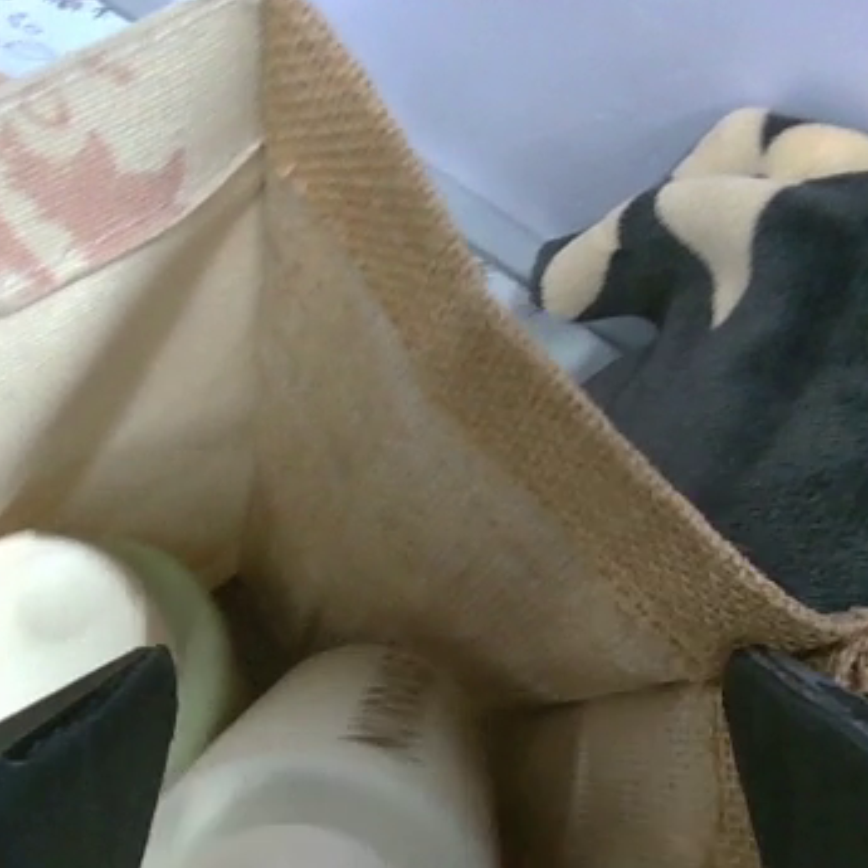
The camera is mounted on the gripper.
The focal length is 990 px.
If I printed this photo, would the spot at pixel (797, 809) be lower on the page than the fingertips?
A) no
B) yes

B)

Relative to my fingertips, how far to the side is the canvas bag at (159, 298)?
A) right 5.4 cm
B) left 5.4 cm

B)

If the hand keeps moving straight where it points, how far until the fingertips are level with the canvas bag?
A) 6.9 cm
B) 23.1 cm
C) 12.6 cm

A)

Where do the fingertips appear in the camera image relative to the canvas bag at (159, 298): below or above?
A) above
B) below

B)

